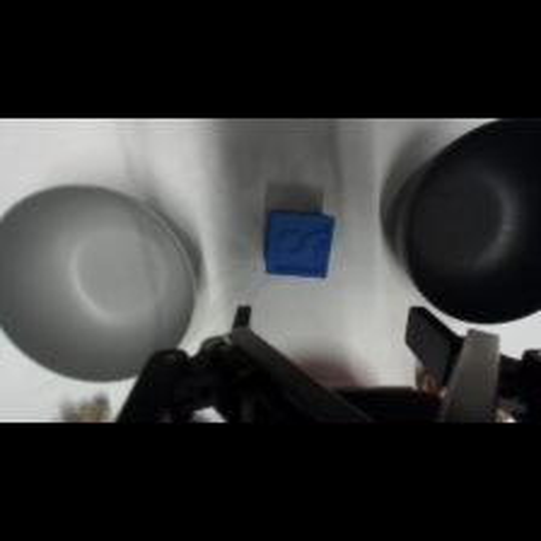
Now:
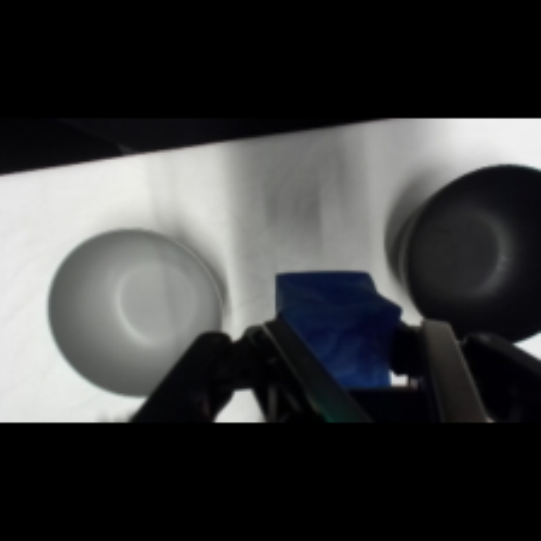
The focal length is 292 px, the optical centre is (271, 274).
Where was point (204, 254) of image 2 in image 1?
[175, 218]
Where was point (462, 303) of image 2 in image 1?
[460, 276]
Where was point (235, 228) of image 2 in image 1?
[211, 188]
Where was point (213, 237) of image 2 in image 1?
[186, 199]
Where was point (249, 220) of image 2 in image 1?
[228, 179]
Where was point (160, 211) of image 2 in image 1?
[121, 165]
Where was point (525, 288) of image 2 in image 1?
[528, 260]
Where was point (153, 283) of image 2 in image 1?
[116, 252]
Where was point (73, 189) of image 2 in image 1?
[12, 135]
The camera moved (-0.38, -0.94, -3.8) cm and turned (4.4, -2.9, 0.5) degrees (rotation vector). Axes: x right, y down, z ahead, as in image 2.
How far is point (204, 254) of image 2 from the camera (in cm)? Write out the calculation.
In image 1: (175, 218)
Lens distortion: small
Without the rotation = (175, 218) rotated by (-4.4, 2.9, -0.5) degrees = (192, 242)
Parallax in x = 192 - 204 = -12 px
Pixels from centre = 192 - 271 = -79 px
Depth = (focal length * move right - pixels from centre * move ahead) / parallax = (292 * (-0.38) - (-79) * (-3.8)) / (-12) = (-110.96 - 300.2) / (-12) = -411.16 / (-12) = 34.3 cm
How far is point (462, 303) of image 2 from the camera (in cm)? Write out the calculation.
In image 1: (460, 276)
Lens distortion: small
Without the rotation = (460, 276) rotated by (-4.4, 2.9, -0.5) degrees = (482, 297)
Parallax in x = 482 - 462 = 20 px
Pixels from centre = 482 - 271 = 211 px
Depth = (focal length * move right - pixels from centre * move ahead) / parallax = (292 * (-0.38) - 211 * (-3.8)) / 20 = (-110.96 - (-801.8)) / 20 = 690.84 / 20 = 34.5 cm
